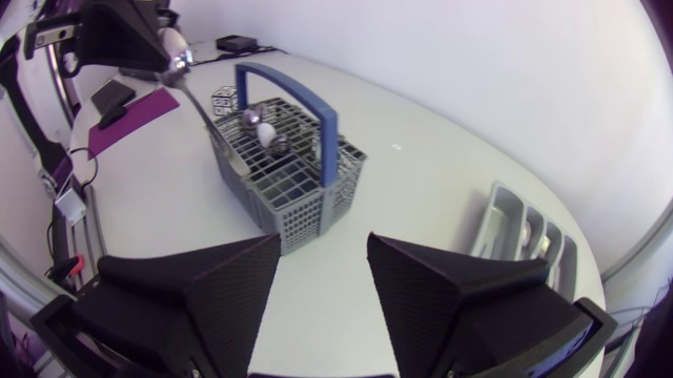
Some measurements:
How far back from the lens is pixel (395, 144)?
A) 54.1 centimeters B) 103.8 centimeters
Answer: A) 54.1 centimeters
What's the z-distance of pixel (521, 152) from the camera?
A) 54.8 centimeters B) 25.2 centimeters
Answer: A) 54.8 centimeters
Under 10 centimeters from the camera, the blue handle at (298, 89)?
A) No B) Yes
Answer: A) No
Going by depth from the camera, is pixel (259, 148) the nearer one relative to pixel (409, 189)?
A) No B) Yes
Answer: B) Yes
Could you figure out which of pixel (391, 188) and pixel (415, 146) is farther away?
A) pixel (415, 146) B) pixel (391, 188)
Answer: A) pixel (415, 146)
